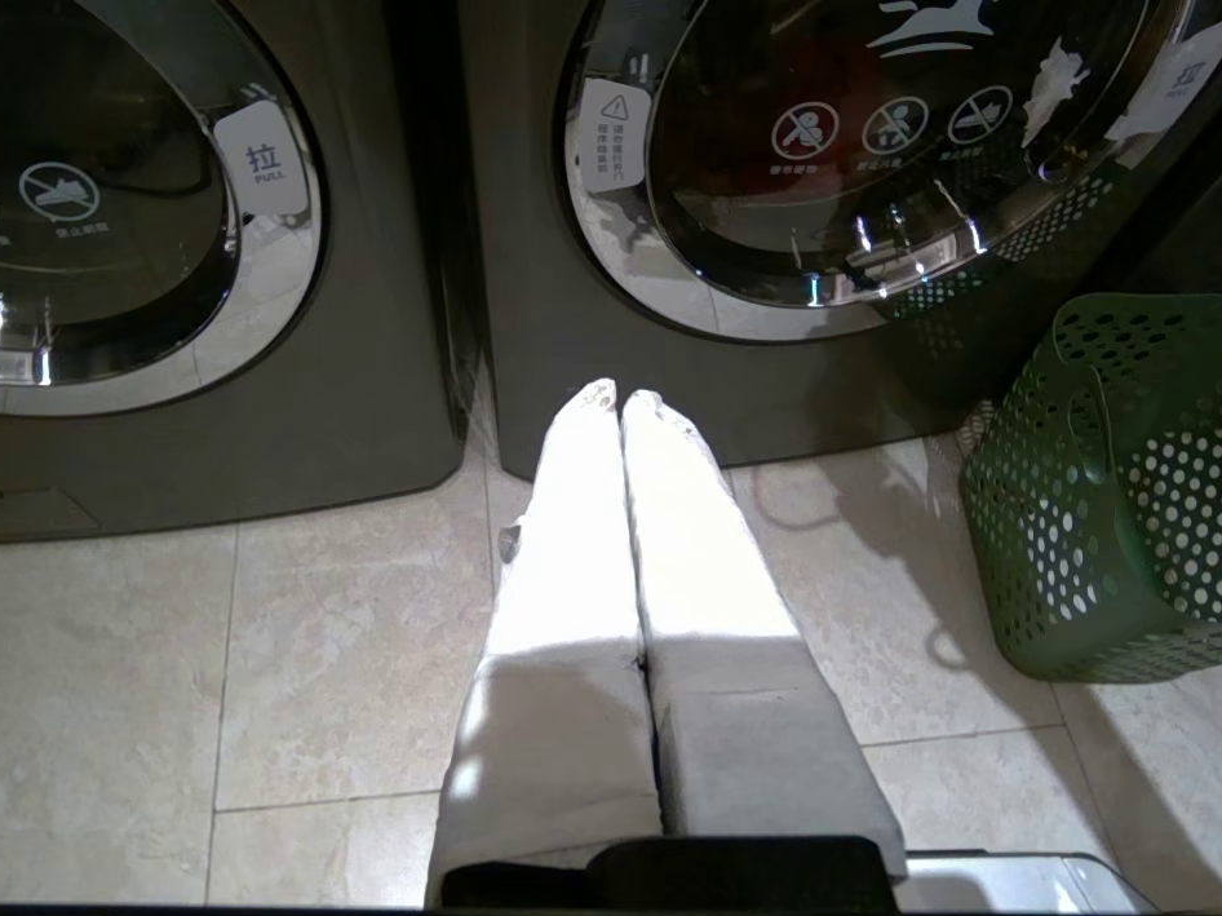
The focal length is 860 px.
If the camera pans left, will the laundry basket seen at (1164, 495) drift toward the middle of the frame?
No

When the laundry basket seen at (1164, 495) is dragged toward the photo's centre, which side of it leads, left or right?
Left

